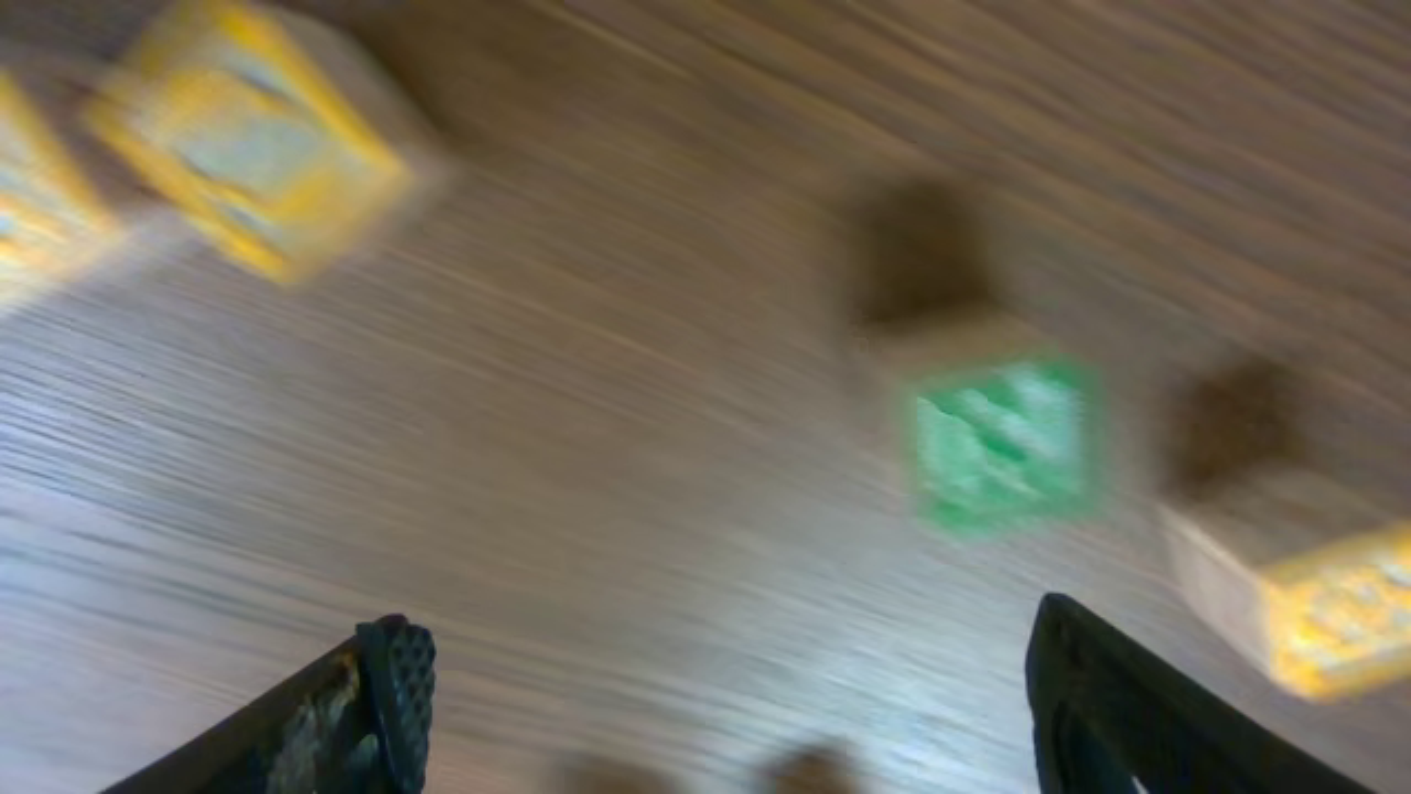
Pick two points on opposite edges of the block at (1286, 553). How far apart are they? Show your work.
Physical size ~ 4.9 cm
Edges: (1286, 464), (1286, 689)
Size in pixels = 689 - 464 = 225 px
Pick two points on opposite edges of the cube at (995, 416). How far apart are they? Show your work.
Physical size ~ 4.6 cm
Edges: (974, 310), (1017, 526)
Size in pixels = sqrt((1017 - 974)**2 + (526 - 310)**2) = 220 px
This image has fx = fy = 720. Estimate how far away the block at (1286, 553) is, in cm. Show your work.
Distance from the camera = focal length * physical size / size in pixels = 720 * 4.9 / 225 = 15.7 cm
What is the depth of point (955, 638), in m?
0.179
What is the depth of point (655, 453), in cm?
16.0
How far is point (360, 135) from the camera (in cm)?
11.0
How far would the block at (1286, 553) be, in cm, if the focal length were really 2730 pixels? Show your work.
Distance from the camera = focal length * physical size / size in pixels = 2730 * 4.9 / 225 = 59.5 cm
